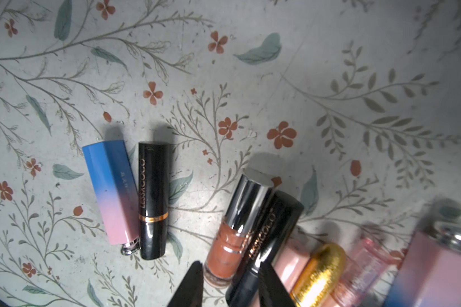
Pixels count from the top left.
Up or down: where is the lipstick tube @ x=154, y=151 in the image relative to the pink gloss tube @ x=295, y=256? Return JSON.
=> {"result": "up"}
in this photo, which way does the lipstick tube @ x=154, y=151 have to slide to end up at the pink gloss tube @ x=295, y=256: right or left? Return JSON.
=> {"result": "right"}
